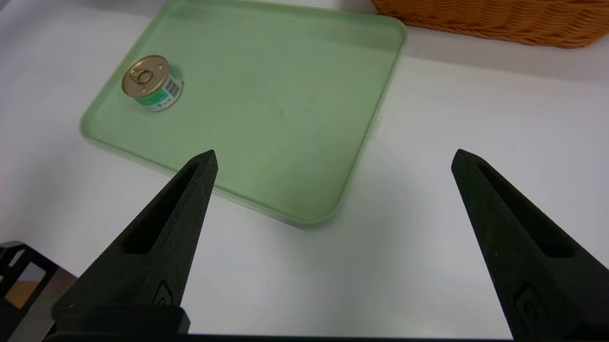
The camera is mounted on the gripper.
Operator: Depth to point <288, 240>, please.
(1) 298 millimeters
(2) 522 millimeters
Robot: (1)
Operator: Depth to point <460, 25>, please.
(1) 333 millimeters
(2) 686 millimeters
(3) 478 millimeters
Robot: (1)
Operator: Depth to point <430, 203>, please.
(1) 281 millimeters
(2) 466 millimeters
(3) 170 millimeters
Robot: (1)
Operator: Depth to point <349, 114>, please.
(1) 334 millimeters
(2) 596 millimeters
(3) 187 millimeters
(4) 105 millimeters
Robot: (1)
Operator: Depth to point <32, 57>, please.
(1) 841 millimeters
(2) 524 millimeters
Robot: (2)
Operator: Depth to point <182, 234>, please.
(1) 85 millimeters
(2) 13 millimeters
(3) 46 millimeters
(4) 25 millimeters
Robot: (1)
